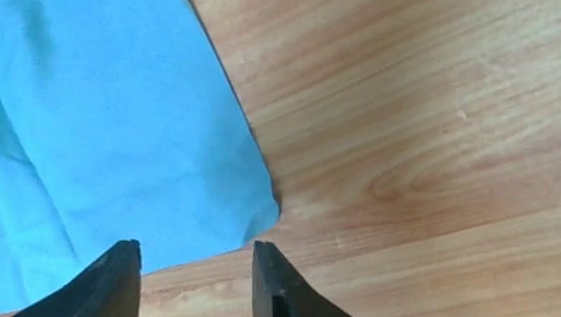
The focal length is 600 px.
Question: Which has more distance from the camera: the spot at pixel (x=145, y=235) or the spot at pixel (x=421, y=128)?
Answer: The spot at pixel (x=145, y=235).

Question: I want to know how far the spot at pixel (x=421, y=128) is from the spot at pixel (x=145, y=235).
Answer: 89 mm.

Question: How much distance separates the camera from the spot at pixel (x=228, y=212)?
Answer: 174 mm.

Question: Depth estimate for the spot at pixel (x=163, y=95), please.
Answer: 167 mm.

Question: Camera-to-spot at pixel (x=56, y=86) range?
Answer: 173 mm.

